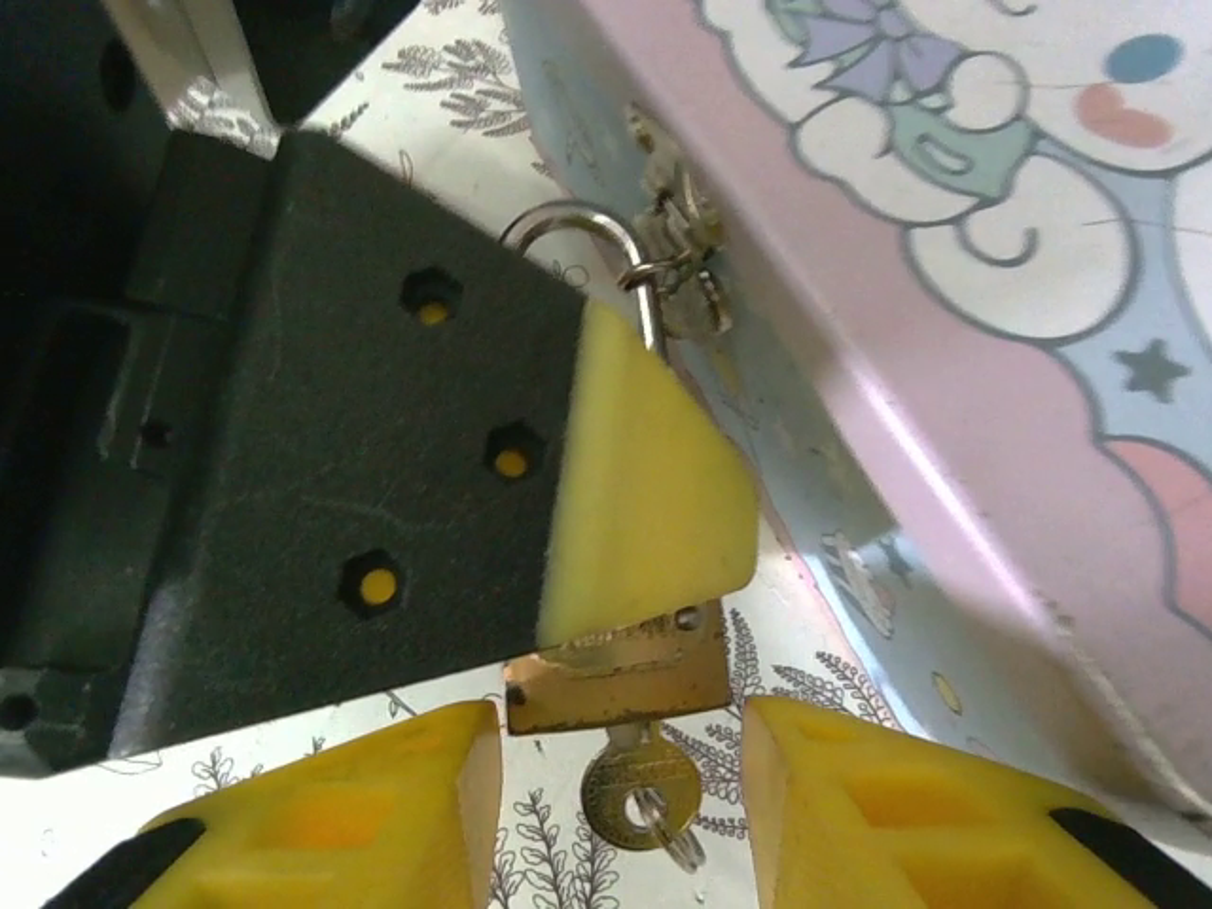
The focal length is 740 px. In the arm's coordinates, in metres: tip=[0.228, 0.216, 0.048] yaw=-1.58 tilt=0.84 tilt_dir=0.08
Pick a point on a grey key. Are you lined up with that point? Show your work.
Grey key: at (641, 798)
Going straight down, the gripper lands at: (621, 736)
Error right in the picture ≈ 0.002 m
Error up in the picture ≈ -0.007 m
Picture right, in the arm's axes = (cos(yaw), sin(yaw)) = (cos(-1.58), sin(-1.58)) = (-0.009, -1.000)
Picture up, in the arm's axes = (-sin(yaw), cos(yaw)) = (1.000, -0.009)
Move = error right × picture right + error up × picture up = 0.002 × (-0.009, -1.000) + (-0.007) × (1.000, -0.009) = (-0.007, -0.002) m
Goal = tip + move = (0.228, 0.216) + (-0.007, -0.002) = (0.221, 0.214) m
Length of the move = √((-0.007)² + (-0.002)²) = 0.007 m
Lined up (within 0.02 m)? 0.007 < 0.02, so yes
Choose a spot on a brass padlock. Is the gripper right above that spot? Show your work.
Brass padlock: at (618, 684)
Going straight down, the gripper lands at: (621, 736)
Error right in the picture ≈ 0.000 m
Error up in the picture ≈ 0.007 m
Picture right, in the arm's axes = (cos(yaw), sin(yaw)) = (cos(-1.58), sin(-1.58)) = (-0.009, -1.000)
Picture up, in the arm's axes = (-sin(yaw), cos(yaw)) = (1.000, -0.009)
Move = error right × picture right + error up × picture up = 0.000 × (-0.009, -1.000) + 0.007 × (1.000, -0.009) = (0.007, 0.000) m
Goal = tip + move = (0.228, 0.216) + (0.007, 0.000) = (0.235, 0.216) m
Length of the move = √(0.007² + 0.000²) = 0.007 m
Lined up (within 0.02 m)? 0.007 < 0.02, so yes
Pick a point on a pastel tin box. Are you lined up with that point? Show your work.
Pastel tin box: at (985, 303)
Going straight down, the gripper lands at: (621, 736)
Error right in the picture ≈ 0.039 m
Error up in the picture ≈ 0.036 m
Picture right, in the arm's axes = (cos(yaw), sin(yaw)) = (cos(-1.58), sin(-1.58)) = (-0.009, -1.000)
Picture up, in the arm's axes = (-sin(yaw), cos(yaw)) = (1.000, -0.009)
Move = error right × picture right + error up × picture up = 0.039 × (-0.009, -1.000) + 0.036 × (1.000, -0.009) = (0.036, -0.039) m
Goal = tip + move = (0.228, 0.216) + (0.036, -0.039) = (0.264, 0.177) m
Length of the move = √(0.036² + (-0.039)²) = 0.053 m
Lined up (within 0.02 m)? 0.053 ≥ 0.02, so no
